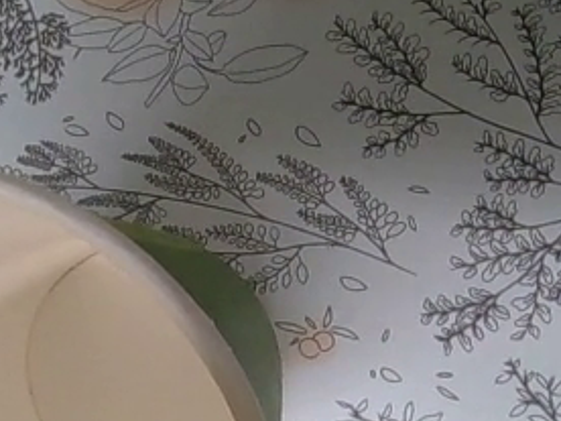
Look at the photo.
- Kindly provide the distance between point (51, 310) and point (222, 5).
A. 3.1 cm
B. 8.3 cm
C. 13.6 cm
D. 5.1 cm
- B
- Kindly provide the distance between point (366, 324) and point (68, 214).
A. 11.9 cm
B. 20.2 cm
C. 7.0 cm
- A
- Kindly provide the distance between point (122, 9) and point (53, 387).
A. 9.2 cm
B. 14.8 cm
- A
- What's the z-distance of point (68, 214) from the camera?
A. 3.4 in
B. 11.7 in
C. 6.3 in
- A
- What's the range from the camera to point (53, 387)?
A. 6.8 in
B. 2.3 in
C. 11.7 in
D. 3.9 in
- A
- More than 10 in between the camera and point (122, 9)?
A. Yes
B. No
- B
